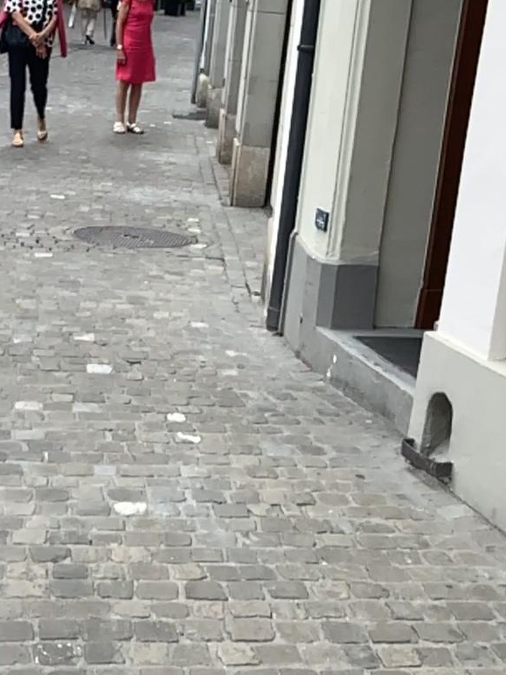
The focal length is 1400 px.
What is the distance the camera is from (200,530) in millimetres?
3657

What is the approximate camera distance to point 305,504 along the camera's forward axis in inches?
154

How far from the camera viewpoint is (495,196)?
390cm

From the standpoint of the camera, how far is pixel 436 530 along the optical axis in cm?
378

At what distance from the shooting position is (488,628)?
319 cm
